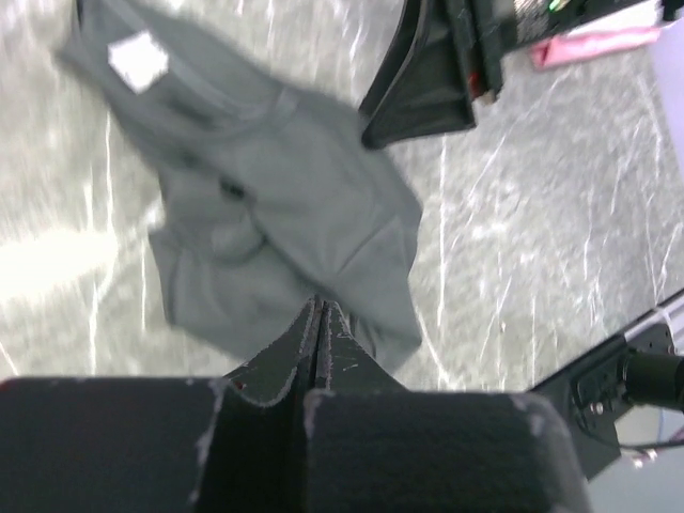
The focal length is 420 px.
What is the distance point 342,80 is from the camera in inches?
14.63

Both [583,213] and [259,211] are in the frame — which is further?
[583,213]

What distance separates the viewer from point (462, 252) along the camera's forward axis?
0.41 metres

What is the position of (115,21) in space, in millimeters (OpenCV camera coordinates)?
(-160, -169, 294)

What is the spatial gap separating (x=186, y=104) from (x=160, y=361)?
18.5 cm

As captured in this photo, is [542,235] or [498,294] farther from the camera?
[542,235]

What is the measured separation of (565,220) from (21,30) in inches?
20.89

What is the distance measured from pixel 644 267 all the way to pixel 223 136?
56.2cm

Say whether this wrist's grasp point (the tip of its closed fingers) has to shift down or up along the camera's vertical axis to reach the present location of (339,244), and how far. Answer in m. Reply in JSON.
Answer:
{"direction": "up", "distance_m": 0.028}

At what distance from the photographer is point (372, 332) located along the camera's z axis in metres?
0.33

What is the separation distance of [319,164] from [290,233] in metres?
0.05

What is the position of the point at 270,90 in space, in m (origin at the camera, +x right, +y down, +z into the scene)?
(-0.055, -0.134, 0.330)

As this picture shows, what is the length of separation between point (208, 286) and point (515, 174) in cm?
34.9

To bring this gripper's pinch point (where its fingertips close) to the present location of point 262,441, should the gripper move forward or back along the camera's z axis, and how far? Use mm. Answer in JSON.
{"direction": "back", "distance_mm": 100}

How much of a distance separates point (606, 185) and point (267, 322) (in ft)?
1.57

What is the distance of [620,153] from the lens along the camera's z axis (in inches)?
21.67

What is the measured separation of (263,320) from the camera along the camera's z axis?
0.29 m

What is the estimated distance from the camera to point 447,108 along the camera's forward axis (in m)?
0.28

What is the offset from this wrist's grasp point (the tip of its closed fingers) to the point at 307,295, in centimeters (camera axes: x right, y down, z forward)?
(-1.7, 0.7, 14.0)

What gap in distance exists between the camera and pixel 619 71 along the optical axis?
566 millimetres

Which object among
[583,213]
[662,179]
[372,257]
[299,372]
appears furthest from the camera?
[662,179]

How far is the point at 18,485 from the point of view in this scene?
0.03 m

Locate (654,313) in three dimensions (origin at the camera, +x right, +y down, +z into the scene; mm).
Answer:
(416, 72, 548)

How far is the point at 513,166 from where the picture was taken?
458 millimetres

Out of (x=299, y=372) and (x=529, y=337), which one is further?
(x=529, y=337)

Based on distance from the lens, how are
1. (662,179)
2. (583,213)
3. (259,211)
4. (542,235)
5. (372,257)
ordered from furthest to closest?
(662,179), (583,213), (542,235), (372,257), (259,211)

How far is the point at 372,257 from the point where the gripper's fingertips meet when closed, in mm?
153
